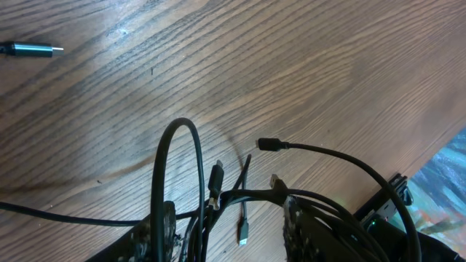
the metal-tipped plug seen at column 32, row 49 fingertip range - 18.4 cm.
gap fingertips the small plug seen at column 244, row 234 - 27.0 cm.
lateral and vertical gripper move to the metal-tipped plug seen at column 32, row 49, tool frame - 14.3 cm to the left and 5.1 cm up.
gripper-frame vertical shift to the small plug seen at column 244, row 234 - 21.1 cm down.
